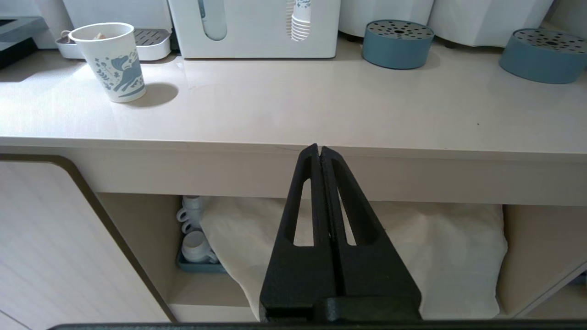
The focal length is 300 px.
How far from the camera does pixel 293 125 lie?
381 mm

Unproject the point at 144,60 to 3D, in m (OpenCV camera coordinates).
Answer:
(-0.257, -0.185, 0.514)

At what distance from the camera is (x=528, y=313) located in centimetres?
67.9

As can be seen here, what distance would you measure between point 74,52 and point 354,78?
0.48 meters

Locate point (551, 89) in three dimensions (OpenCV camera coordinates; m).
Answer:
(0.405, -0.122, 0.465)

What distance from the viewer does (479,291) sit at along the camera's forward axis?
2.230 feet

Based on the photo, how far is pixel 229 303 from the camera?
0.70 metres

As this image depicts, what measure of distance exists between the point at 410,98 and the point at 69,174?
479 mm

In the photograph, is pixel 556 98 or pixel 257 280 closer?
pixel 556 98

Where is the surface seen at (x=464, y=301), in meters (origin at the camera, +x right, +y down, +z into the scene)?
(0.392, 0.308, 0.679)

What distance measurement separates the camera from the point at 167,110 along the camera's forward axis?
1.323 feet

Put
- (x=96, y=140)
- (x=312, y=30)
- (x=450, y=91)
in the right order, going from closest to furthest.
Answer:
1. (x=96, y=140)
2. (x=450, y=91)
3. (x=312, y=30)

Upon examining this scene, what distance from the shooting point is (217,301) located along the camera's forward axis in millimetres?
701

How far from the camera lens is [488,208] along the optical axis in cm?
66.4

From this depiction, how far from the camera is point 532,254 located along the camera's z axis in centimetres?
62.0

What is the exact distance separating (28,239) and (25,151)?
215 millimetres

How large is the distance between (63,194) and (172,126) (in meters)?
0.19

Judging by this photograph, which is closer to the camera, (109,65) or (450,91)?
(109,65)

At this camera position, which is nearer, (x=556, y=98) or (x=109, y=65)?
(x=109, y=65)

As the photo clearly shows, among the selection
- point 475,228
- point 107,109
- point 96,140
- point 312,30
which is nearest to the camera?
point 96,140

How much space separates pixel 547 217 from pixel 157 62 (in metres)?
0.79

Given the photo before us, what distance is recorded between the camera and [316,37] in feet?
1.67

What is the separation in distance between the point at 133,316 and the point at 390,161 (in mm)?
707
